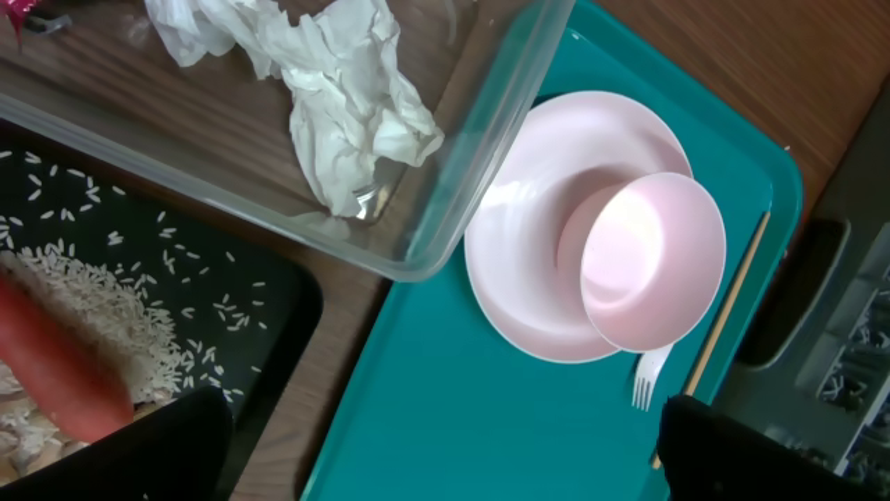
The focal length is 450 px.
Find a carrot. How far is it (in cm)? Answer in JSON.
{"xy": [78, 394], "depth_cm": 22.5}
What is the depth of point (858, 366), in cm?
34.0
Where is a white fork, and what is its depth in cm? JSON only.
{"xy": [647, 370], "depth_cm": 36.4}
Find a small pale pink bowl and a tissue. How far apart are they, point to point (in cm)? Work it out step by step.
Small pale pink bowl: at (654, 259), depth ≈ 34.6 cm
Tissue: at (363, 120), depth ≈ 25.8 cm
Offset in the image plane ≈ 22.2 cm
Depth offset = 34.6 - 25.8 = 8.8 cm
Total distance = √(offset in the image plane² + depth offset²) = √(22.2² + 8.8²) = 23.9 cm
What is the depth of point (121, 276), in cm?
23.9
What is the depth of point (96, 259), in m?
0.23
